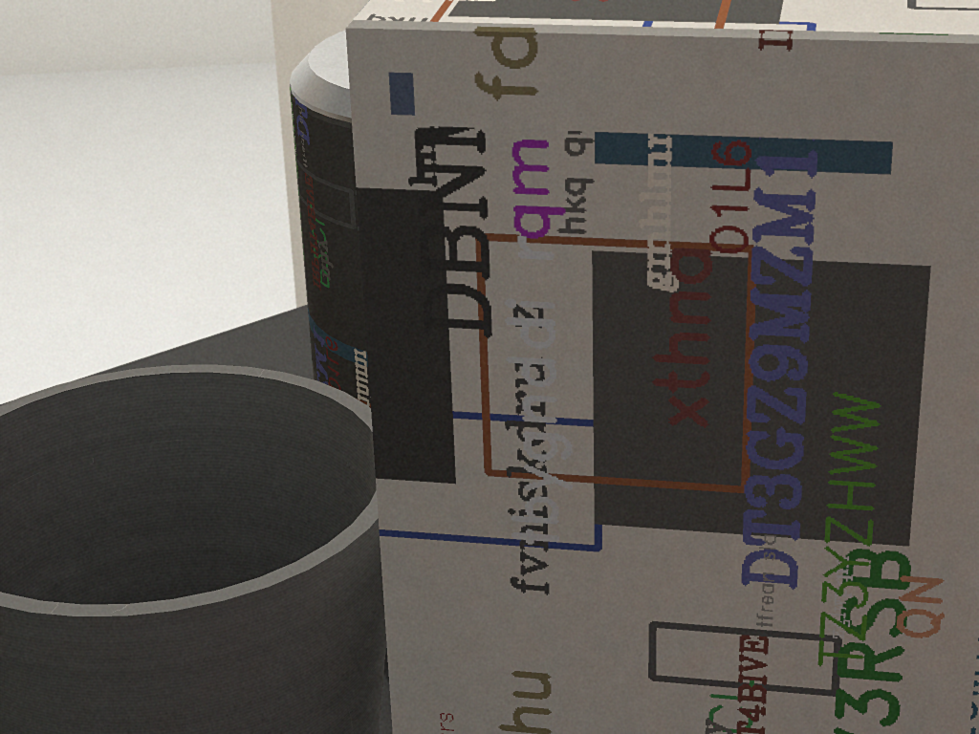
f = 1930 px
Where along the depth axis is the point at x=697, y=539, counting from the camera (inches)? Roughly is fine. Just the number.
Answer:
10
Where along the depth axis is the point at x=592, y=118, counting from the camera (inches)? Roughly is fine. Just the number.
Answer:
9
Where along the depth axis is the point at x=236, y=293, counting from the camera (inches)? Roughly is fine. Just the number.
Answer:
104
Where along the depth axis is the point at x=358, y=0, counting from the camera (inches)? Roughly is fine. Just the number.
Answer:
83
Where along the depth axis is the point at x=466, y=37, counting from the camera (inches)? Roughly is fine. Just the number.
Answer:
9
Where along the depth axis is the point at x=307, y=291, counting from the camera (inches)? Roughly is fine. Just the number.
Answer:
16
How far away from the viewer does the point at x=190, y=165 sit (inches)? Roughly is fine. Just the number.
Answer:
122
